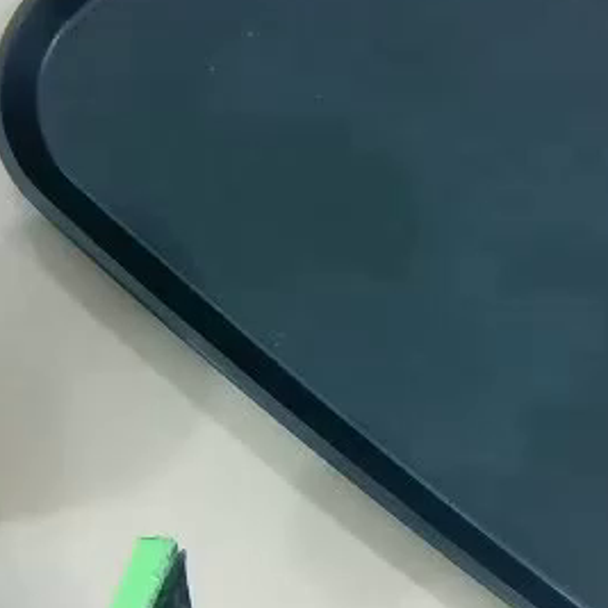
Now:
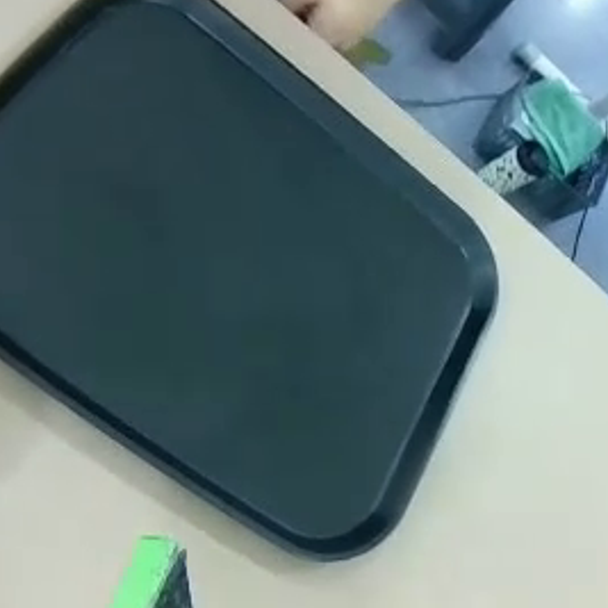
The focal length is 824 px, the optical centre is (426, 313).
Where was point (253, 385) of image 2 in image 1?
[574, 377]
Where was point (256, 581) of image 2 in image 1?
out of view
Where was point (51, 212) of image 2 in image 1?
[247, 68]
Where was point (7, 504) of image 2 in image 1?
[124, 538]
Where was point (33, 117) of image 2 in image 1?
out of view
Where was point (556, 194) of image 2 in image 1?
out of view
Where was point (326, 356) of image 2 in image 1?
out of view
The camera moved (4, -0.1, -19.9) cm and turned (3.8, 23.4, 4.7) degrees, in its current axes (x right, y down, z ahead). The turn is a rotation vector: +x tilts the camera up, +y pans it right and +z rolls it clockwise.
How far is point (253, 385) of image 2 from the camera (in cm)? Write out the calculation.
In image 1: (574, 377)
Lens distortion: small
Corrected for the turn = (574, 377) rotated by (-3.8, -23.4, -4.7) degrees = (240, 435)
Shift in y = 435 - 385 = 50 px
Pixels from centre = 435 - 313 = 122 px
Depth = (focal length · move down - pixels from centre · move ahead) / shift = (824 · (-0.1) - 122 · (-19.9)) / 50 = (-82.4 - (-2427.8)) / 50 = 2345.4 / 50 = 46.9 cm
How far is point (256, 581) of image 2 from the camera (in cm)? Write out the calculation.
In image 1: out of view, so can't triangulate
Depth by eye ≈ 44.4 cm
